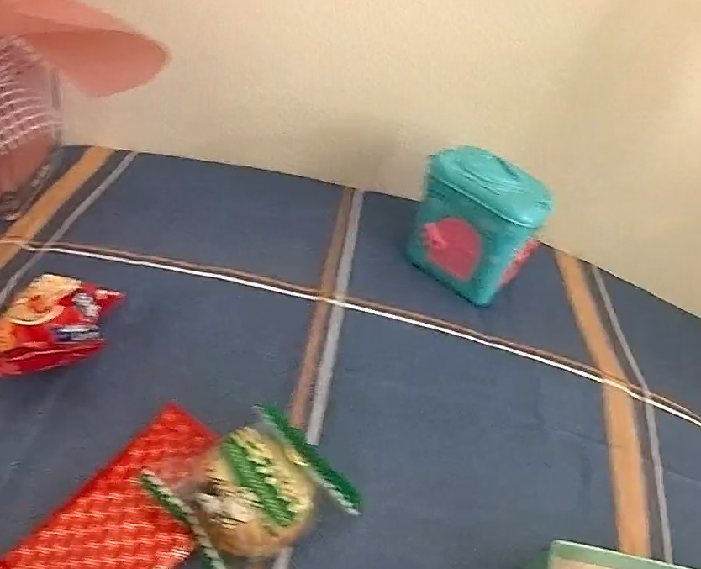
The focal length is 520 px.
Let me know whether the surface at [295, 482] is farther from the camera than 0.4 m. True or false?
false
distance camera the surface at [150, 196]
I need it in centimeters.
39 cm
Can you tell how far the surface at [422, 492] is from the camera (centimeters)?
24 cm
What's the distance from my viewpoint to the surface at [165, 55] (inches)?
11 in
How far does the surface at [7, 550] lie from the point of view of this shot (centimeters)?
16 cm
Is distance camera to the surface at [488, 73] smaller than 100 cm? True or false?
true
